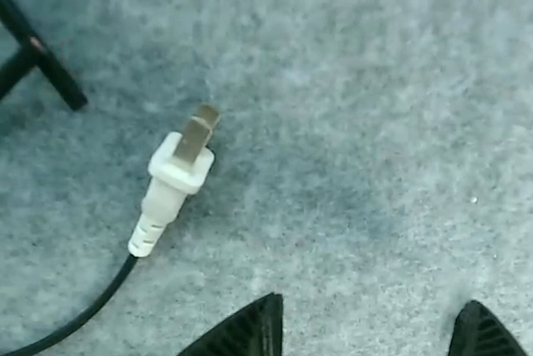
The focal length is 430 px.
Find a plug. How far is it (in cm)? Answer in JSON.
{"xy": [182, 161], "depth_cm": 11.4}
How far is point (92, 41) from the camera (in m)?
0.118
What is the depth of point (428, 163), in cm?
13.0
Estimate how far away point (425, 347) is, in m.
0.159
